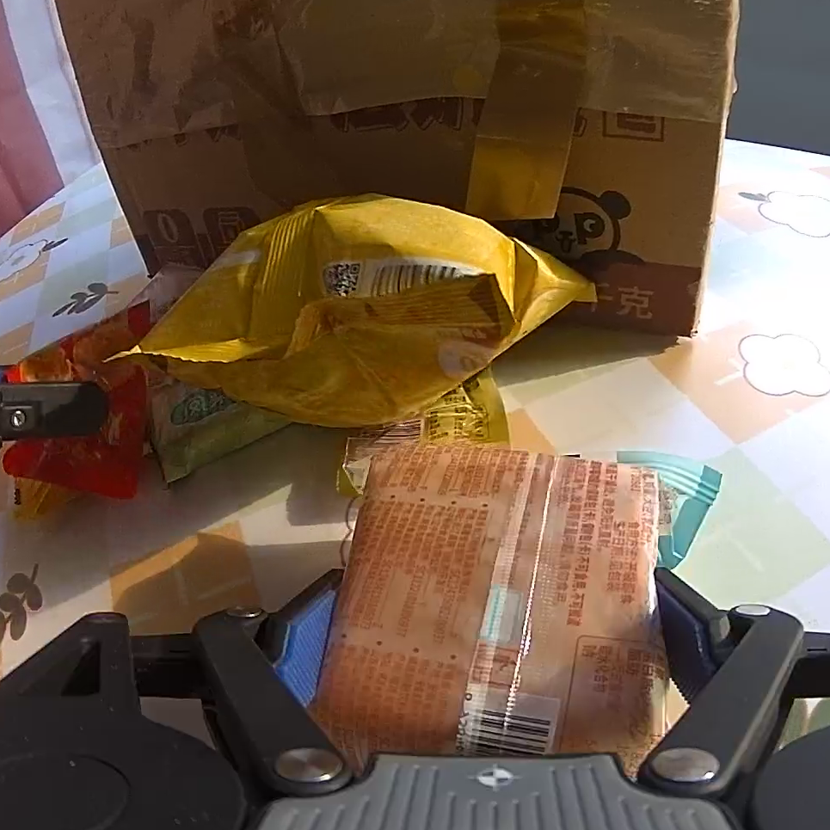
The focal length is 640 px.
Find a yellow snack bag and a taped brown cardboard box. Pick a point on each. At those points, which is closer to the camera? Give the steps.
Yellow snack bag: pixel (349, 310), depth ≈ 16.4 cm
Taped brown cardboard box: pixel (282, 31), depth ≈ 19.0 cm
Comparison: 16.4 < 19.0
Closer: yellow snack bag
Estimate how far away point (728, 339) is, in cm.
25.2
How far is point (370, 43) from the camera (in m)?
0.188
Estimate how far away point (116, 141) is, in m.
0.247
